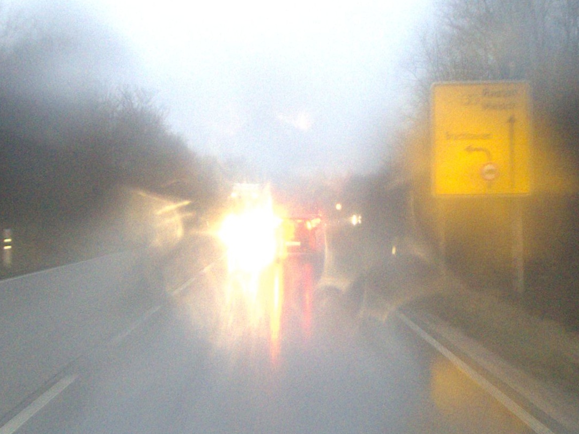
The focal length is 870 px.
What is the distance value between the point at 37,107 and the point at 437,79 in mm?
20850

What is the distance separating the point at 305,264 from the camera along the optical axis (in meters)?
29.2

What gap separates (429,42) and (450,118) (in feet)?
5.67

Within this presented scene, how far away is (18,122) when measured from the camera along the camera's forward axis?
36533 mm

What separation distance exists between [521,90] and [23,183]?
79.5 ft

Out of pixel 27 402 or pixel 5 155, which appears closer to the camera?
pixel 27 402

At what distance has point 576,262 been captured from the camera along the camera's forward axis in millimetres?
20242

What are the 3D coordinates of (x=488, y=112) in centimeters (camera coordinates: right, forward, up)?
(452, 1964, 227)

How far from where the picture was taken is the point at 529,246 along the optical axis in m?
19.6

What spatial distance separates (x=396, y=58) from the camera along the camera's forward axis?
19.7 m

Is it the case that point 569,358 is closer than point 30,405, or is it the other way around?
point 30,405

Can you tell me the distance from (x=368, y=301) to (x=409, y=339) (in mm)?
1239

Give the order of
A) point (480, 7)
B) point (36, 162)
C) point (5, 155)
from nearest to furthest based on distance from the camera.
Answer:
1. point (480, 7)
2. point (5, 155)
3. point (36, 162)

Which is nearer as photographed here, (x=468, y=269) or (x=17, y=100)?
(x=468, y=269)

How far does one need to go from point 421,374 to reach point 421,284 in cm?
196

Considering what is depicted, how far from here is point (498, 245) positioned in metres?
19.7

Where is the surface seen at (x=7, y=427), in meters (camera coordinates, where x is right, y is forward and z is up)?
(-1.98, 6.12, -1.41)

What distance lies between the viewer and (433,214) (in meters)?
19.8

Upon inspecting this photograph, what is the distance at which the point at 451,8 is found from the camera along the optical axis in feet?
63.7

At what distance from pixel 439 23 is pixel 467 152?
2.85 metres

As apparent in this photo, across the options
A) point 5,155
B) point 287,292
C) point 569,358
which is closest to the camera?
point 569,358

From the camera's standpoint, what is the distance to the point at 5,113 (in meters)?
35.5

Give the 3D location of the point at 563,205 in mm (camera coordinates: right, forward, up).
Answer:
(6162, 19460, 244)
